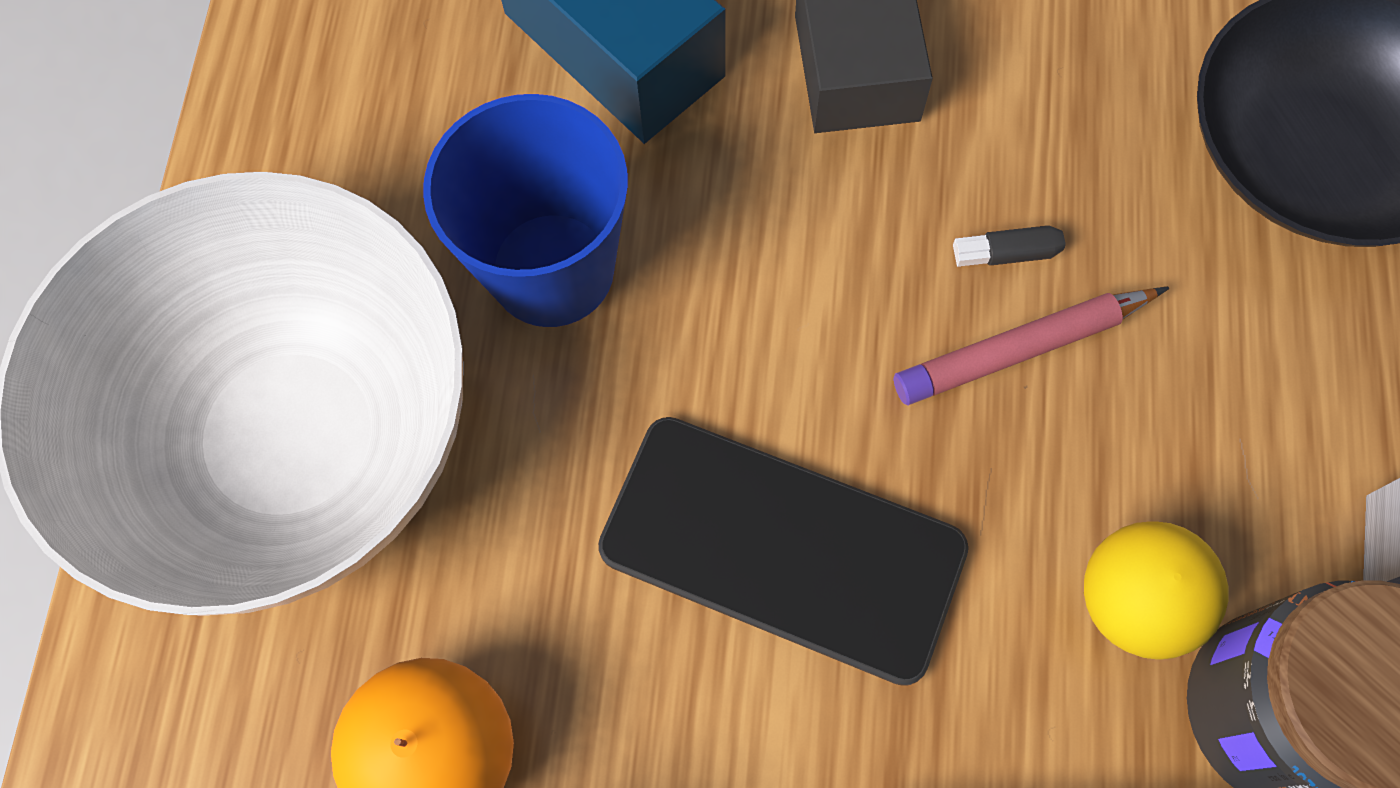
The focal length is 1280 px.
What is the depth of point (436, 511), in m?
0.578
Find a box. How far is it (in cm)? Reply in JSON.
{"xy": [863, 62], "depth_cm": 60.3}
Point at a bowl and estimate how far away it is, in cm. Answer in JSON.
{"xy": [230, 395], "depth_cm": 59.3}
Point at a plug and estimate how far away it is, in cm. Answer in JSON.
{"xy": [1009, 246], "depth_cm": 60.1}
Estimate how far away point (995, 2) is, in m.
0.660
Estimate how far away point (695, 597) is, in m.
0.555
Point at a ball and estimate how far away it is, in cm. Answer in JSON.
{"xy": [1156, 590], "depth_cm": 50.5}
